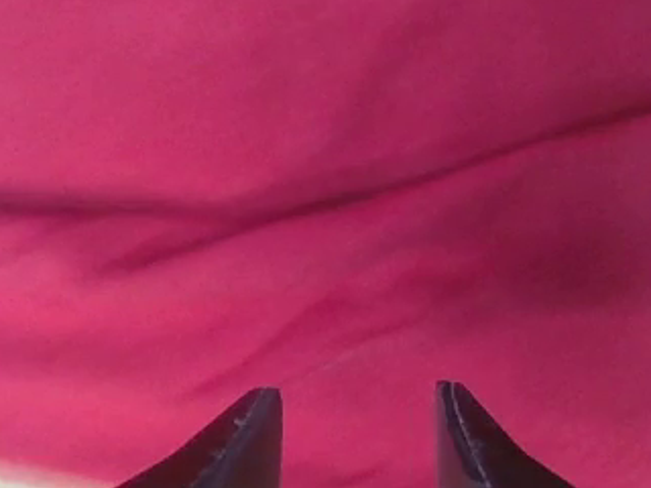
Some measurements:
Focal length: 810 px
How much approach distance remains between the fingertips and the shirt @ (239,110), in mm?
70 millimeters.
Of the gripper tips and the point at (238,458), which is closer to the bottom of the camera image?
The point at (238,458).
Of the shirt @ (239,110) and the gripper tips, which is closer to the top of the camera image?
The shirt @ (239,110).
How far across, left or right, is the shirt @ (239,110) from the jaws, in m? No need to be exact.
0.03 meters to the left.
